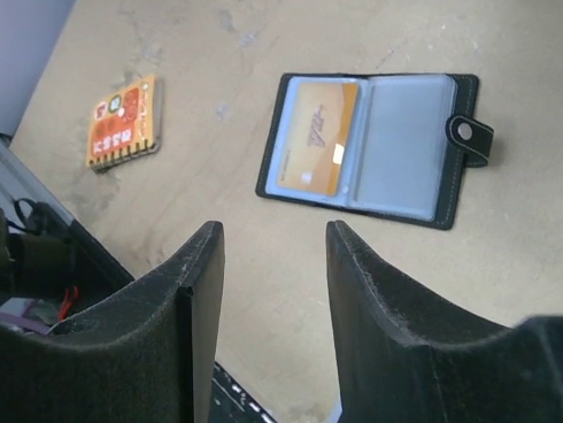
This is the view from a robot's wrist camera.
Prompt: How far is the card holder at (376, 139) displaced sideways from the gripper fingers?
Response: right 0.070 m

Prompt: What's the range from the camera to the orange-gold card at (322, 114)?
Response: about 0.381 m

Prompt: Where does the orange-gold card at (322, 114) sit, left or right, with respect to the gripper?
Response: right

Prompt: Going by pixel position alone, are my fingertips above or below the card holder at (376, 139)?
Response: below

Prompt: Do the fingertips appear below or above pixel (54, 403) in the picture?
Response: above

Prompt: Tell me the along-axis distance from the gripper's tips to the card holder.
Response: about 0.159 m

